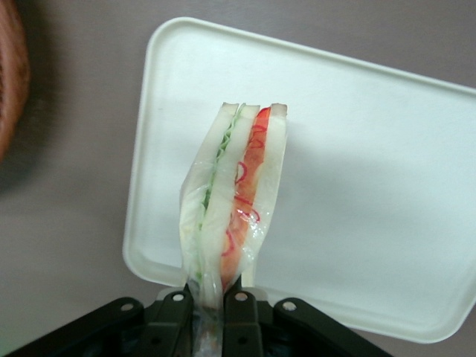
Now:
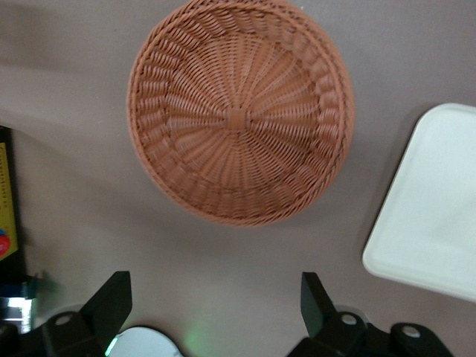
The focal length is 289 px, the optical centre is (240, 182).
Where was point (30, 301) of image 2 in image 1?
out of view
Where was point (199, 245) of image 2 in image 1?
out of view
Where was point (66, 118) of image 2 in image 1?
out of view
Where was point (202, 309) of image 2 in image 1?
out of view
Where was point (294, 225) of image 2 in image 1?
[33, 214]
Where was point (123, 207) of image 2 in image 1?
out of view
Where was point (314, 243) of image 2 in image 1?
[66, 239]
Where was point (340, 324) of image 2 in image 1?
on the gripper
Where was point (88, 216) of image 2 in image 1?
out of view
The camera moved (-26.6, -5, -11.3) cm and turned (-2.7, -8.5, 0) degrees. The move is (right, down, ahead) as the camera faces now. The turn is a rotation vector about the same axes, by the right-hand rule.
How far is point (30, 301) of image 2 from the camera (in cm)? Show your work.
Same point in image 1: out of view, so can't triangulate
Depth ≈ 59.4 cm
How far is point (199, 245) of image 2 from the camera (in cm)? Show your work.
Same point in image 1: out of view, so can't triangulate
Depth ≈ 51.2 cm
